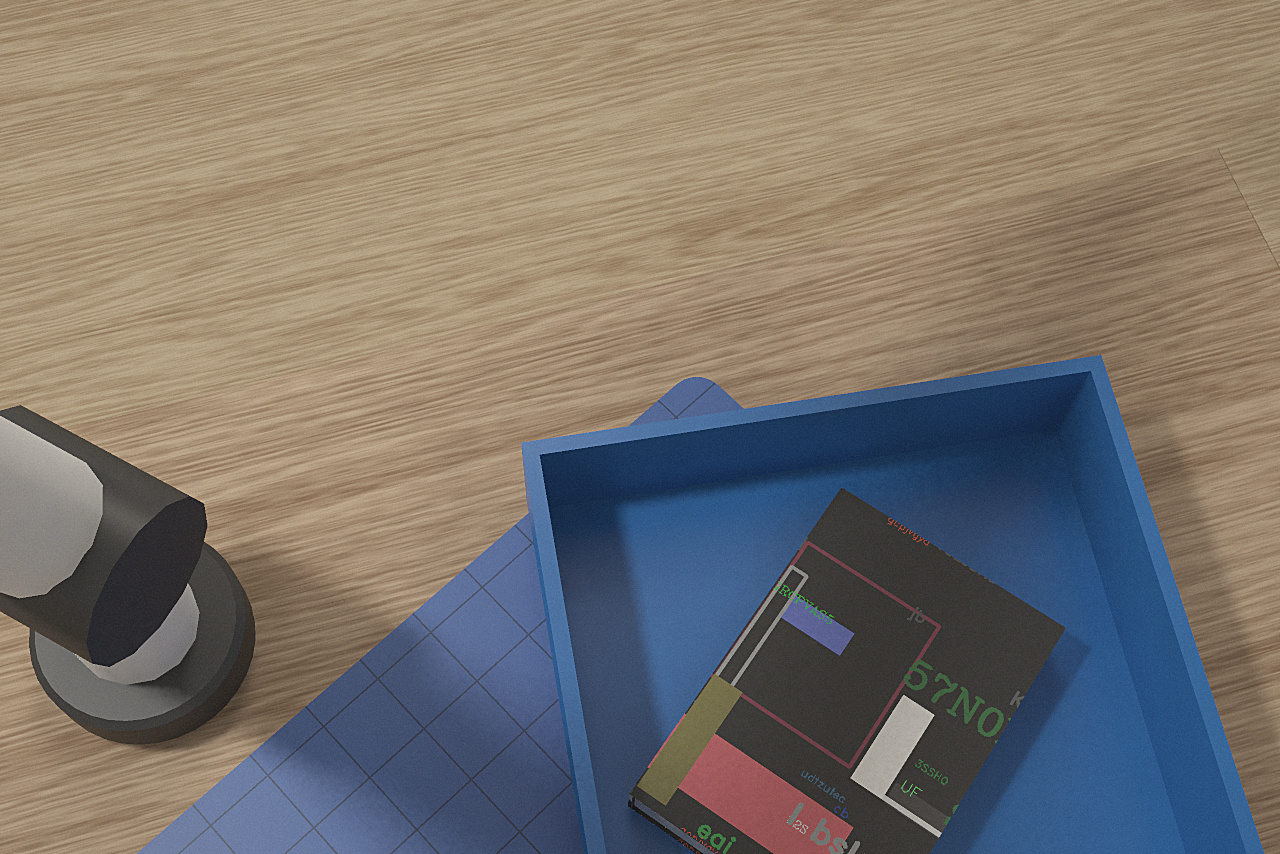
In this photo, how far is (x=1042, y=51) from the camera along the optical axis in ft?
6.59

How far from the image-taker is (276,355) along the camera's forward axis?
181.0 centimetres

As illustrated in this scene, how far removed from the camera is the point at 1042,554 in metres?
0.88

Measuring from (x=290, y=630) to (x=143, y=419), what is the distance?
0.489 ft

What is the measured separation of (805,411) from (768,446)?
1.49 inches

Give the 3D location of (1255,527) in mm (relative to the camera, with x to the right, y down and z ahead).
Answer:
(332, 54, 898)

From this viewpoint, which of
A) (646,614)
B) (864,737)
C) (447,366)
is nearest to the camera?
(864,737)

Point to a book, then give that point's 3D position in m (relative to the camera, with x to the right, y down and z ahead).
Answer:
[849,700], at (0.103, 0.134, 0.818)

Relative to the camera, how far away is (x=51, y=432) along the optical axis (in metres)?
0.70

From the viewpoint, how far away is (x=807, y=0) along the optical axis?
2031 mm

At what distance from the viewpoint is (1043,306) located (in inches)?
37.45

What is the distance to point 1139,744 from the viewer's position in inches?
33.17

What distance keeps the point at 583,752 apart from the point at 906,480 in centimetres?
25.0

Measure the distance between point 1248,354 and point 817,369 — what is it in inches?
9.67

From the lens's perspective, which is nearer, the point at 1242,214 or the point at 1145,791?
the point at 1145,791

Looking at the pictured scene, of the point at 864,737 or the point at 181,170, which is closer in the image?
the point at 864,737

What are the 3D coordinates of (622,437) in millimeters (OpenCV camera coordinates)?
(-9, 5, 827)

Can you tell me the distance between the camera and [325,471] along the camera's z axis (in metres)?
0.90
